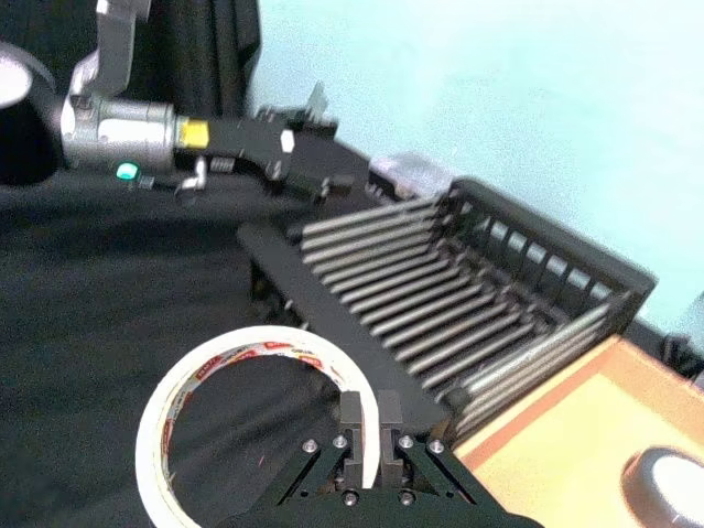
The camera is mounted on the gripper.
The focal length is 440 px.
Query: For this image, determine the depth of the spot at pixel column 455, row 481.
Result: I'd estimate 14.1 centimeters.
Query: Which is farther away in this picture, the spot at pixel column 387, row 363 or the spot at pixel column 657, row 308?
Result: The spot at pixel column 657, row 308 is the more distant one.
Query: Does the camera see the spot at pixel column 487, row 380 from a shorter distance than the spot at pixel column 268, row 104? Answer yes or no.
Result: Yes.
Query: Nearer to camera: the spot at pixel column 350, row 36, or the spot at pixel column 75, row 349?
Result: The spot at pixel column 75, row 349.
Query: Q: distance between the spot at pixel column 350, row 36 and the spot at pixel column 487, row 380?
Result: Just about 64.7 centimeters.
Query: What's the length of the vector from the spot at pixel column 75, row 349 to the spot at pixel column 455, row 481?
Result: About 31.6 centimeters, straight-line.
